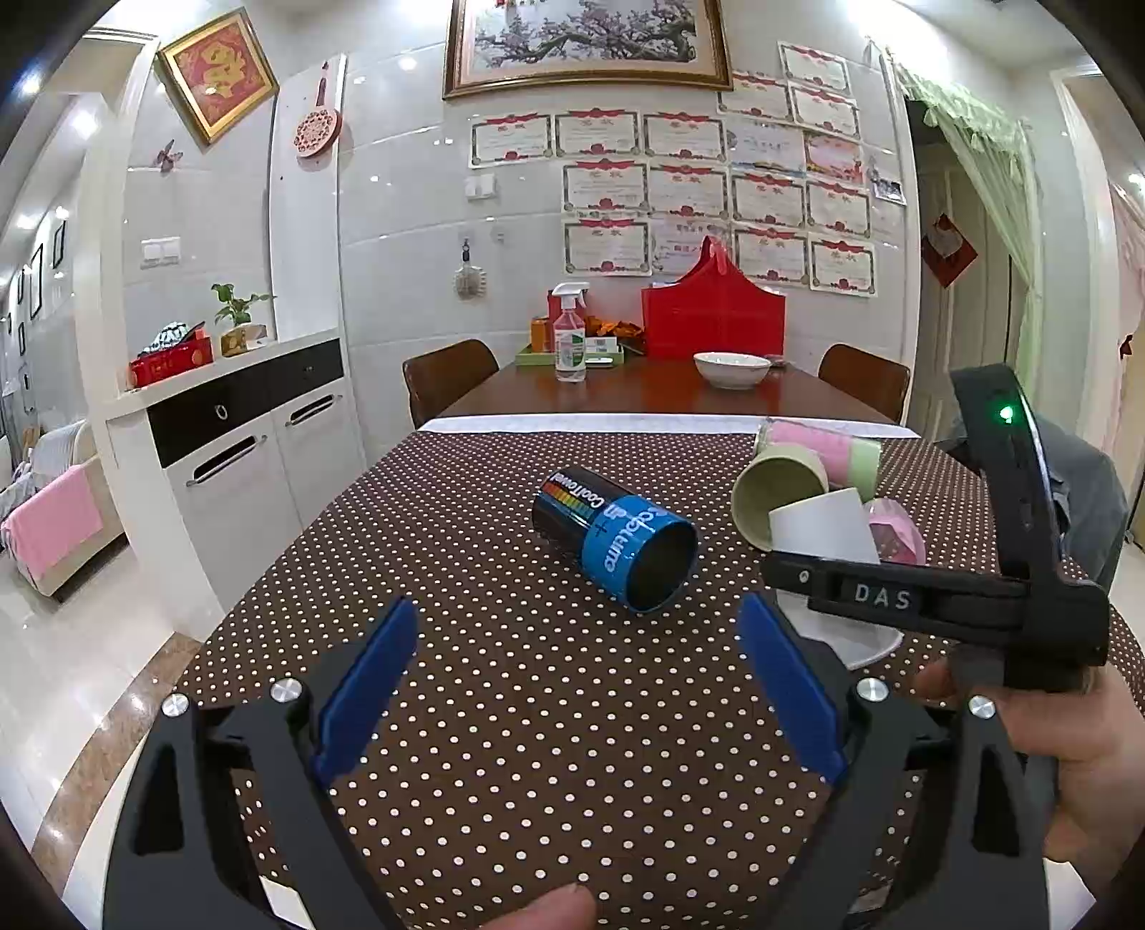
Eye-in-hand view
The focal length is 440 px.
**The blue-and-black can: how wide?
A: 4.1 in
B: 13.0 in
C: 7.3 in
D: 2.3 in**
D

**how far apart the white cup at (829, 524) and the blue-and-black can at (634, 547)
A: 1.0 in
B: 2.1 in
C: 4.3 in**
C

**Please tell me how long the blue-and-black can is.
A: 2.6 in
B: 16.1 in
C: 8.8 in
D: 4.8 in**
D

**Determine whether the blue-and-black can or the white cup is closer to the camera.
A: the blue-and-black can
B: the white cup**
B

